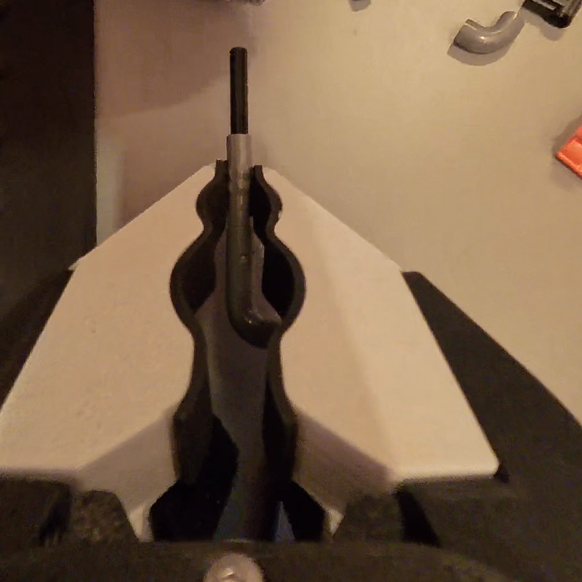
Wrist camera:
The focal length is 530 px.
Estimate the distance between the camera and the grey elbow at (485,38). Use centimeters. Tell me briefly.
Estimated at 16.4 centimeters.

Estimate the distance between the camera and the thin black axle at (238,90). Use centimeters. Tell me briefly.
Estimated at 13.3 centimeters.

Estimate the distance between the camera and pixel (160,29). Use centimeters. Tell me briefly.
Estimated at 16.8 centimeters.

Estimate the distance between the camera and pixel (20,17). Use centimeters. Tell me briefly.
Estimated at 14.8 centimeters.

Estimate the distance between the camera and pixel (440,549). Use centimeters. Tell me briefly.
Estimated at 6.3 centimeters.

